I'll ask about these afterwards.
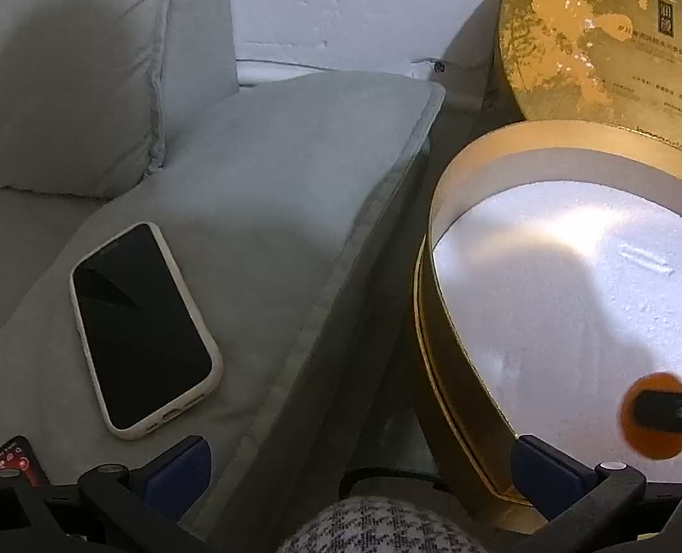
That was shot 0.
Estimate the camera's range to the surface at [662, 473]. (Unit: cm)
21.2 cm
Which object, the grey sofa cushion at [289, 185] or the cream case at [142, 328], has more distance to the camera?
The grey sofa cushion
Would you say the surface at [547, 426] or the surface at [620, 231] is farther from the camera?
The surface at [620, 231]
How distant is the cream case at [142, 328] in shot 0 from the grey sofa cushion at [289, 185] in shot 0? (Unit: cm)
16.9 cm
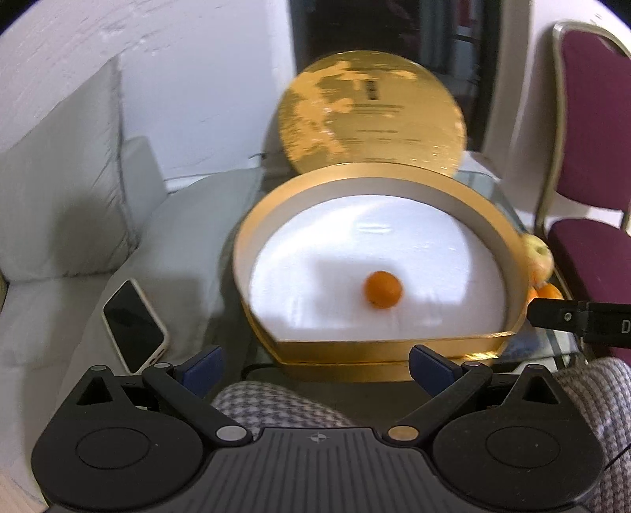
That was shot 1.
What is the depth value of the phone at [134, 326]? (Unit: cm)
34.8 cm
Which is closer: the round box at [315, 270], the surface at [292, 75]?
The round box at [315, 270]
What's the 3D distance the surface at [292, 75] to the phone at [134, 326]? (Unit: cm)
58.5 cm
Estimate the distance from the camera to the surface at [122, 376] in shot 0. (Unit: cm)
26.9 cm
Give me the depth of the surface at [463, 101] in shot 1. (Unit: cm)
56.8 cm
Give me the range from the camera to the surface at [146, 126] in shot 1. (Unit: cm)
55.0 cm
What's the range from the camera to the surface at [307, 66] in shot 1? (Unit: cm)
53.9 cm
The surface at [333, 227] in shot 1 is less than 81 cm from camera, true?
Yes
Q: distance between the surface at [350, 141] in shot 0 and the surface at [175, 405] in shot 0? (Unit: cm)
28.0 cm
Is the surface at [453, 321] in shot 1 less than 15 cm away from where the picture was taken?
No
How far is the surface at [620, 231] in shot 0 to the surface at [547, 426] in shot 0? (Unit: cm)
20.5 cm
